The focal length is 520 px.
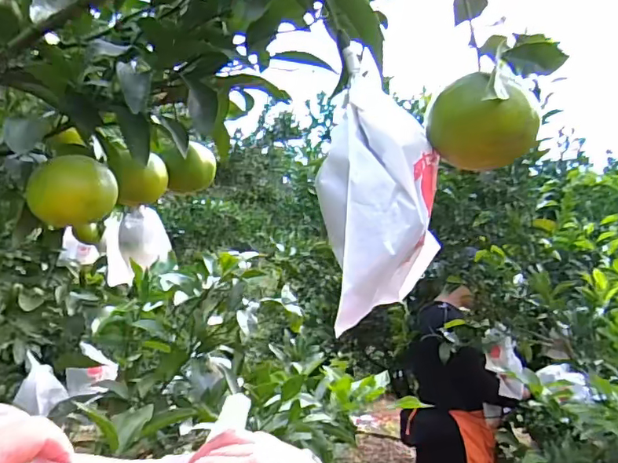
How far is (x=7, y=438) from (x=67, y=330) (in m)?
0.66

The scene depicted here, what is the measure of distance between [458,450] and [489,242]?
2.485 ft

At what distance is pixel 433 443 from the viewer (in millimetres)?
1764

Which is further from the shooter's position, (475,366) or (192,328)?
(475,366)

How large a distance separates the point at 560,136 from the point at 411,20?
187.3 centimetres

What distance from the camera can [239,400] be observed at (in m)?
0.39

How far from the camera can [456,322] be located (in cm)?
152.5

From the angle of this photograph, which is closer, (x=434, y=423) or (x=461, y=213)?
(x=461, y=213)

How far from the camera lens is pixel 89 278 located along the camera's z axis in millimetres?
1369

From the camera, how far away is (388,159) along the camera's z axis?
32.6 centimetres

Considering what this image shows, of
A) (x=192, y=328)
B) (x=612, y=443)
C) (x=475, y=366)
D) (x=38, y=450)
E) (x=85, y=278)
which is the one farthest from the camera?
(x=475, y=366)

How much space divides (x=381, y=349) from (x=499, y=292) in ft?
3.04

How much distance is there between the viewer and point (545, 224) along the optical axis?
1390mm

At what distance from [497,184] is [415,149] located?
115.3 centimetres

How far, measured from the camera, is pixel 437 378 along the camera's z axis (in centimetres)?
171.4

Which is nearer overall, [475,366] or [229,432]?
[229,432]

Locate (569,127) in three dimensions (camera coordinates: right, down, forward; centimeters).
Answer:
(114.7, -45.8, 222.3)

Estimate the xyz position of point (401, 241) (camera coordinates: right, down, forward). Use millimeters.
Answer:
(58, 6, 320)

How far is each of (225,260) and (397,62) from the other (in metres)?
0.39

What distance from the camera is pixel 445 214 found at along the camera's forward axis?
1.39 meters

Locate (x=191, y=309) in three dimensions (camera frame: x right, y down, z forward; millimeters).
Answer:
(-191, 127, 852)

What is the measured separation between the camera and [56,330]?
866 millimetres

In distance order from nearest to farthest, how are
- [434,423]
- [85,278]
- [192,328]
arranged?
[192,328] < [85,278] < [434,423]
